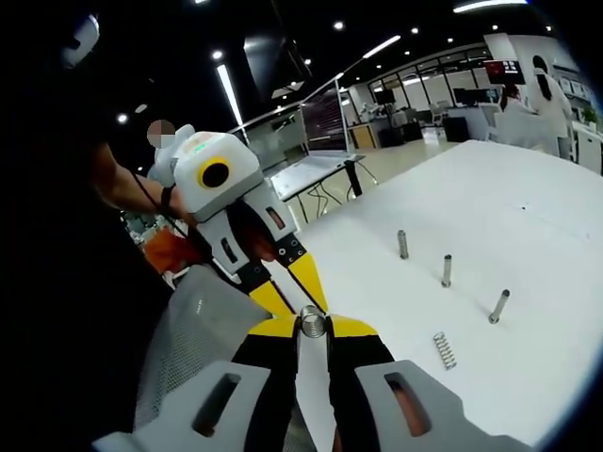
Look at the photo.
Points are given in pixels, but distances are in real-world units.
[request] Give an estimate of the distance between the point at (360, 218) and the point at (355, 107). A rough figure will do. Answer in a sentence.
[reply] The distance is about 615 cm.
[request] I'd like to know the distance between the point at (196, 335) and the point at (421, 310). A rough figure will do. Answer in a sentence.
[reply] I get 32 cm.
[request] How far would I have to move to get from the point at (380, 123) to the point at (413, 299) in a straight line? A rough figure will do. Tell me briefly.
[reply] Around 527 cm.
[request] Say which is more distant from the camera: the point at (413, 299) or the point at (196, 335). Tell me briefly.
[reply] Probably the point at (413, 299).
[request] I'm trying to figure out how much farther back the point at (355, 107) is than the point at (380, 123). Any idea? A rough figure will do. Answer in a sentence.
[reply] That's about 85 cm.
